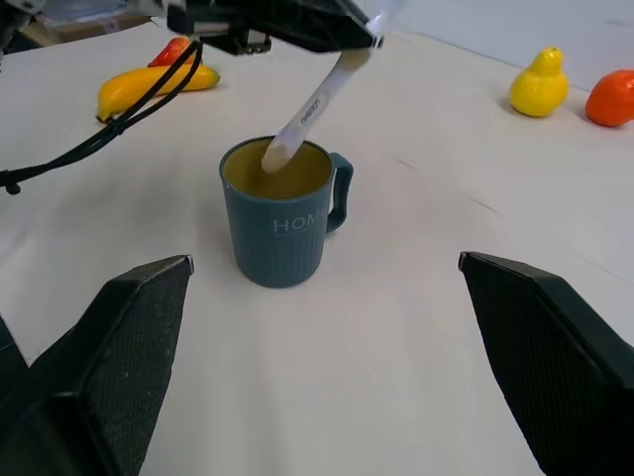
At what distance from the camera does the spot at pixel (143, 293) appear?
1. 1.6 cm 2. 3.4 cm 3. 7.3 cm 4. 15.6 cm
3
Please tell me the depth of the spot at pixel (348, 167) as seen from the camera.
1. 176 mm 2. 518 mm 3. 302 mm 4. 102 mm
3
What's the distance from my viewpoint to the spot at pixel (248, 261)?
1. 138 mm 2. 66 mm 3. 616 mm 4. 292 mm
4
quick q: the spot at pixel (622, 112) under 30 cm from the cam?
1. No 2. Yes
1
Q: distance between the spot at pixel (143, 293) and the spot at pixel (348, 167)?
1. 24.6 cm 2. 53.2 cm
1
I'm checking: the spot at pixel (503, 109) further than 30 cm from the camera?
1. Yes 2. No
1
